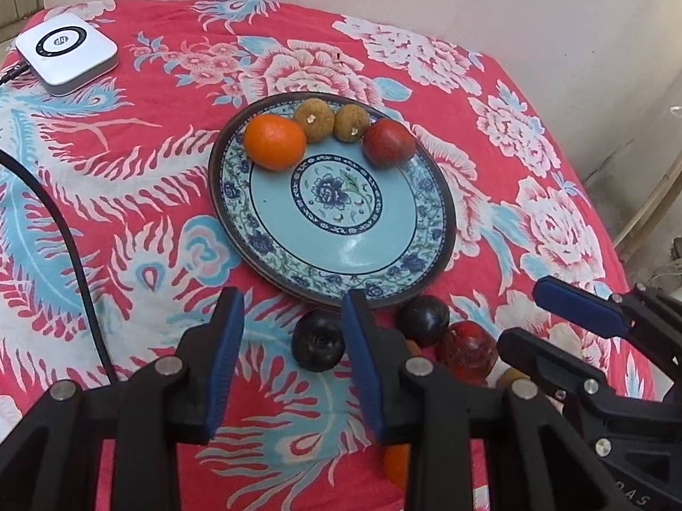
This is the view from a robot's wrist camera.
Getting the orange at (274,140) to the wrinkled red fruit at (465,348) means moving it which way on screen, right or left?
Right.
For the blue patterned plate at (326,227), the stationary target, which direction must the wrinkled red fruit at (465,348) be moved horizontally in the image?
Left.
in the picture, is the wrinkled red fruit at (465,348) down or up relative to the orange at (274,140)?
Down.
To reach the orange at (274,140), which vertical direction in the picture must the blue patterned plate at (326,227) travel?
Up.
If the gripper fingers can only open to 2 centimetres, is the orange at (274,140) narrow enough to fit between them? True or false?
False.
